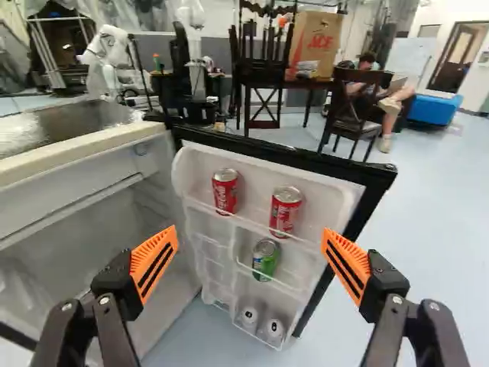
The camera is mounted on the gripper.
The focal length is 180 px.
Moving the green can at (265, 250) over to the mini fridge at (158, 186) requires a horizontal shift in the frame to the left.
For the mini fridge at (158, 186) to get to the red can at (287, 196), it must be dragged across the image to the right.
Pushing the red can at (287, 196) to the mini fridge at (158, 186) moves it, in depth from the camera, farther
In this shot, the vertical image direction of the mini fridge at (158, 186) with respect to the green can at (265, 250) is up.
